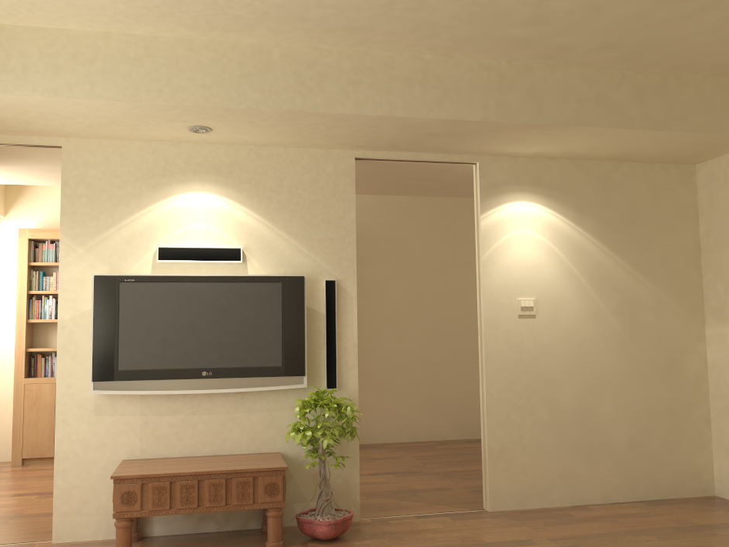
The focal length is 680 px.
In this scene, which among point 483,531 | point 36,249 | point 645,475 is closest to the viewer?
point 483,531

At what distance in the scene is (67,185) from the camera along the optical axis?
4.47 meters

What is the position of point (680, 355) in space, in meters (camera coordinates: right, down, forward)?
(2.46, 0.64, 5.33)

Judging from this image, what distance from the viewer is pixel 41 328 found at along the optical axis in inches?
290

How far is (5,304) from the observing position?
287 inches

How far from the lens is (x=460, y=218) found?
27.9ft

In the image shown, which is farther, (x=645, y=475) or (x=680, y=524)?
(x=645, y=475)

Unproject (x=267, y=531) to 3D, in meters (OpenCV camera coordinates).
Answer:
(-0.58, 1.55, 4.08)

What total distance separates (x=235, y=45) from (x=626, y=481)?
413 cm

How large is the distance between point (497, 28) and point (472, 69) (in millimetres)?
442

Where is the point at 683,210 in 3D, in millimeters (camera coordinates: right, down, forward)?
(2536, -502, 5453)

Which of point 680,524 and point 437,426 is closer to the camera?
point 680,524

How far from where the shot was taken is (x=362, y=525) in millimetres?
4589

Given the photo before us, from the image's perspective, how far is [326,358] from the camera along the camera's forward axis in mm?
4695

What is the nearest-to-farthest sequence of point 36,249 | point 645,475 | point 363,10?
point 363,10 < point 645,475 < point 36,249

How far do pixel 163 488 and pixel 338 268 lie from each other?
6.02ft

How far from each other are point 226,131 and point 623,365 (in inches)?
133

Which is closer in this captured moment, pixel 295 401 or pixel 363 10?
pixel 363 10

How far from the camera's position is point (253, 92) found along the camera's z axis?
157 inches

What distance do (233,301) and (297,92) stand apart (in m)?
1.42

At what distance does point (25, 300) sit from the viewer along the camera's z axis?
707 centimetres

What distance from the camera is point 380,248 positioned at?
8258 millimetres

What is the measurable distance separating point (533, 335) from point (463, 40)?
7.27 ft
